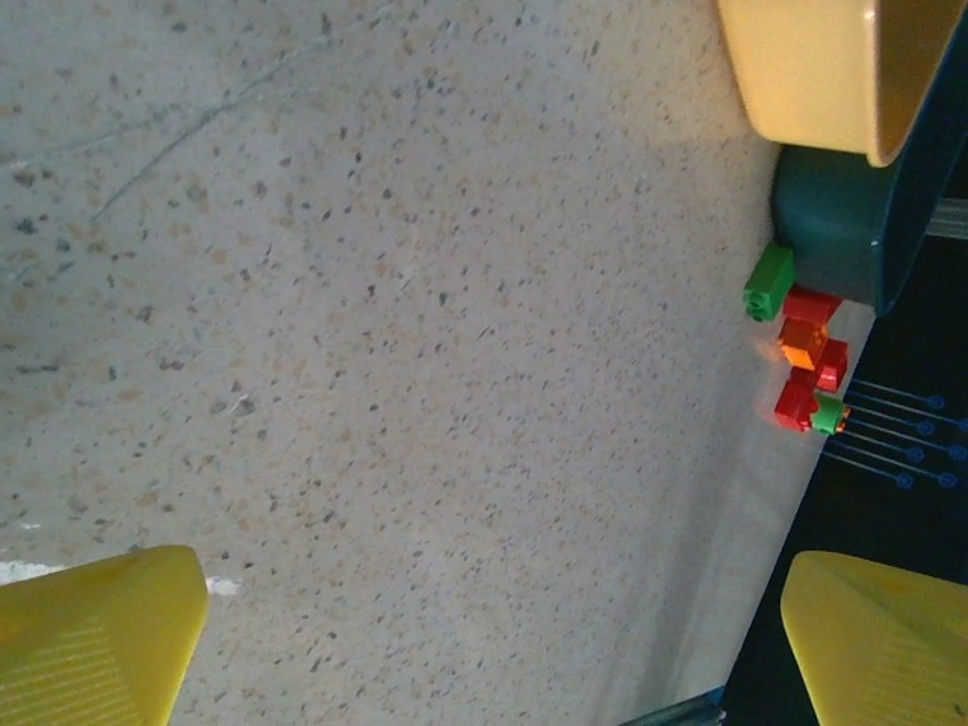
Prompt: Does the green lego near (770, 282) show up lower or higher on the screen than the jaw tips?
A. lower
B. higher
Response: B

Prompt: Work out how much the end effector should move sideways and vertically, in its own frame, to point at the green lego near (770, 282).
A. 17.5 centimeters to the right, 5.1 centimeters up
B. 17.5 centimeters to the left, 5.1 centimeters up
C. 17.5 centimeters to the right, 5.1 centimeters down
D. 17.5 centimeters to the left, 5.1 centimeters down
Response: C

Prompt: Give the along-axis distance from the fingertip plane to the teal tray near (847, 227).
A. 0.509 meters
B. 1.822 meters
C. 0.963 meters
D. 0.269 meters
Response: D

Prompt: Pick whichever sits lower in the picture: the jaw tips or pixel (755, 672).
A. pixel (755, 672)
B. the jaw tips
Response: A

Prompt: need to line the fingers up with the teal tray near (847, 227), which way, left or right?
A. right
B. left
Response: A

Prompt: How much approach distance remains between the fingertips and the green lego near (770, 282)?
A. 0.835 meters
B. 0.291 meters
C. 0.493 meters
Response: B

